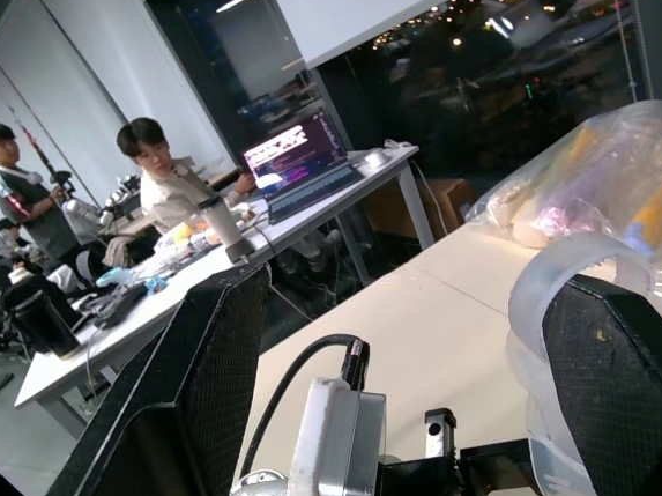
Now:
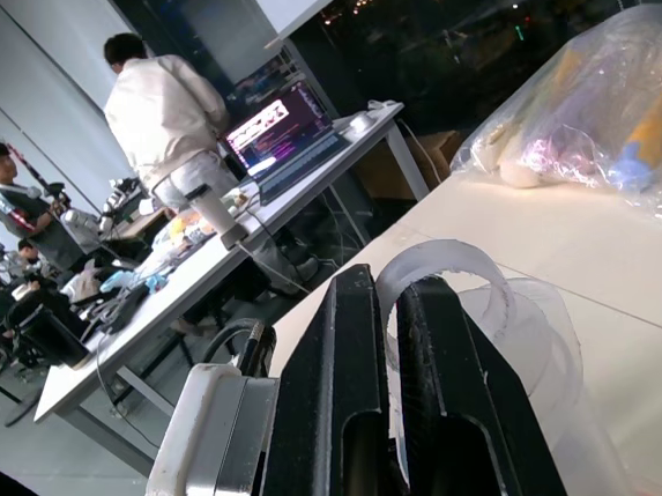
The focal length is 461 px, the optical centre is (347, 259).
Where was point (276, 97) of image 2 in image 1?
[295, 122]
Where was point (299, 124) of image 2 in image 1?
[316, 151]
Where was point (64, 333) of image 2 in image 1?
[57, 322]
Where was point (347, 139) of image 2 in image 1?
[360, 172]
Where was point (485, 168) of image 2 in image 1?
[499, 224]
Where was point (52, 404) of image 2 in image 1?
[35, 391]
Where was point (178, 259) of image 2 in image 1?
[179, 264]
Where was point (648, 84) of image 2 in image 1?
[655, 173]
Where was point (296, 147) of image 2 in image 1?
[309, 173]
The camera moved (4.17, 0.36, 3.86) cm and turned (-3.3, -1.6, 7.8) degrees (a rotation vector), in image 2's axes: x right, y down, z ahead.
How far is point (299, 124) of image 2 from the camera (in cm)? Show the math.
Match in image 1: (316, 151)
Lens distortion: small
With the camera's turn undone = (316, 151) rotated by (3.3, 1.6, -7.8) degrees = (312, 127)
Disparity in x = 312 - 299 = 13 px
Pixels from centre = 312 - 347 = -35 px
Depth = (focal length * move right - pixels from centre * move ahead) / disparity = (461 * 4.17 - (-35) * 3.86) / 13 = (1922.37 - (-135.1)) / 13 = 2057.47 / 13 = 158.3 cm
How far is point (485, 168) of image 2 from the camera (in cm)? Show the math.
Match in image 1: (499, 224)
Lens distortion: small
With the camera's turn undone = (499, 224) rotated by (3.3, 1.6, -7.8) degrees = (506, 175)
Disparity in x = 506 - 485 = 21 px
Pixels from centre = 506 - 347 = 159 px
Depth = (focal length * move right - pixels from centre * move ahead) / disparity = (461 * 4.17 - 159 * 3.86) / 21 = (1922.37 - 613.74) / 21 = 1308.63 / 21 = 62.3 cm
